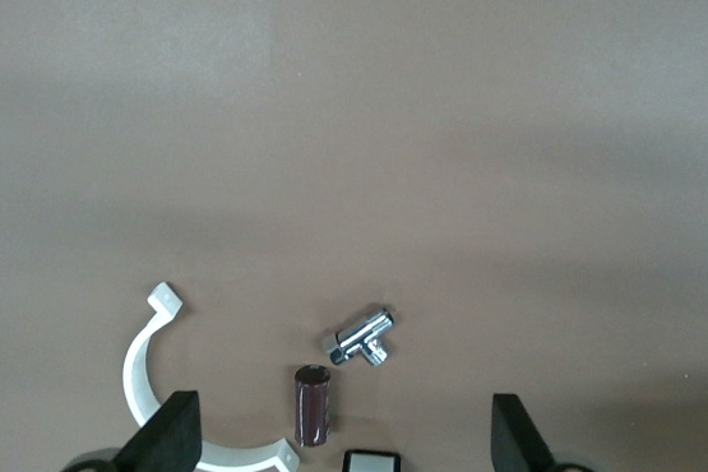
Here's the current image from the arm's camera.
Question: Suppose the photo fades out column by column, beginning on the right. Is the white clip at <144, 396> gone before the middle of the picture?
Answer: No

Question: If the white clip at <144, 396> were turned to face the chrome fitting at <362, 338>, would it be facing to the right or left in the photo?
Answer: Right

